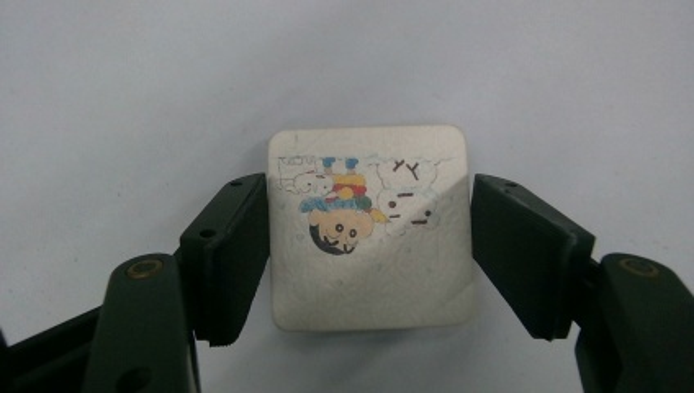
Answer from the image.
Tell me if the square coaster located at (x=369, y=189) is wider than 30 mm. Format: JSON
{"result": true}
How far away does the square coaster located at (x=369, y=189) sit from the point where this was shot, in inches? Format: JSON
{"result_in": 3.6}
